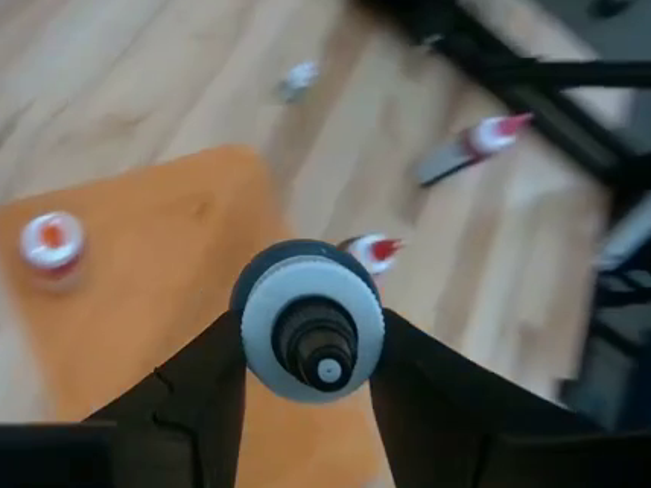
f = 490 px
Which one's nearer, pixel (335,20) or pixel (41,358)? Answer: Pixel (41,358) is in front.
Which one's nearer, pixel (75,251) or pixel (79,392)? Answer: Pixel (75,251) is in front.
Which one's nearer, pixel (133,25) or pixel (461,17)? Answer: Pixel (133,25) is in front.
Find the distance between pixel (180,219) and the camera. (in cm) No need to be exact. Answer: 39 centimeters.
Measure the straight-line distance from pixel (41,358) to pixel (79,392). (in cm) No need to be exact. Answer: About 4 centimeters apart.
